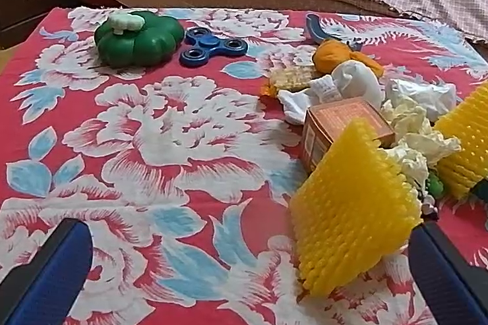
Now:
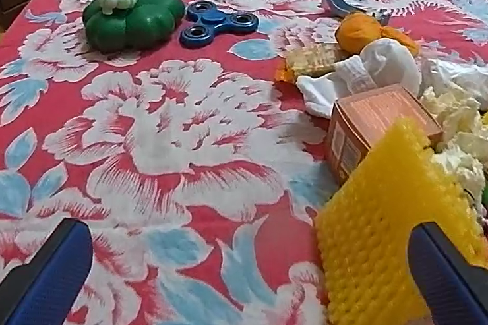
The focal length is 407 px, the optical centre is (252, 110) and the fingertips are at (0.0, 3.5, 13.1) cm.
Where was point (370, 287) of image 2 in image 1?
[330, 247]
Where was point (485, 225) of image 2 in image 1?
[432, 212]
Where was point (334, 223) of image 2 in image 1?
[303, 202]
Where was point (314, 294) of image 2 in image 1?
[288, 259]
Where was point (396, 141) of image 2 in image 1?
[348, 135]
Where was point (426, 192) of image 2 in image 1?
[375, 177]
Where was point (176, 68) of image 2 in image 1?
[176, 82]
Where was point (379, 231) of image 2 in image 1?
[337, 204]
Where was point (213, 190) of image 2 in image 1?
[207, 179]
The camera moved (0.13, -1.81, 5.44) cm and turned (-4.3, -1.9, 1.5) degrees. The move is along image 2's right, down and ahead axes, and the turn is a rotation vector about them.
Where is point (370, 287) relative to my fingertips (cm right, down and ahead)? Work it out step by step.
In image 1: (330, 247)
Lens distortion: too large to triangulate
Depth by eye ≈ 15.0 cm
Right of the camera ≈ 4.8 cm
Down from the camera ≈ 7.2 cm
Offset = (right, down, depth) − fingertips = (4.8, 7.2, 15.0) − (0.0, 3.5, 13.1) = (4.8, 3.7, 1.9) cm
Would closing now pinch that exact spot? no
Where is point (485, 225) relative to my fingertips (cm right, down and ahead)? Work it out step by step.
In image 1: (432, 212)
Lens distortion: too large to triangulate
Depth by eye ≈ 19.7 cm
Right of the camera ≈ 13.2 cm
Down from the camera ≈ 6.6 cm
Offset = (right, down, depth) − fingertips = (13.2, 6.6, 19.7) − (0.0, 3.5, 13.1) = (13.2, 3.1, 6.6) cm
Would closing now pinch that exact spot? no
